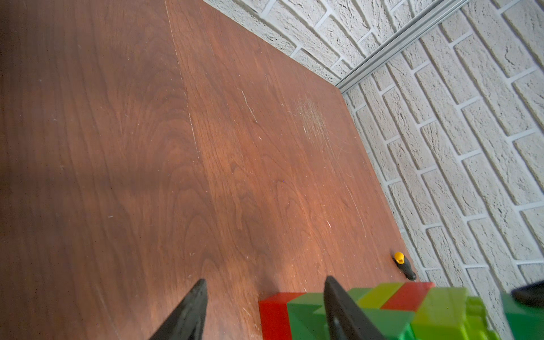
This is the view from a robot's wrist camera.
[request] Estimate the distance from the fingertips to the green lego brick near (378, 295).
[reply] ~8.5 centimeters
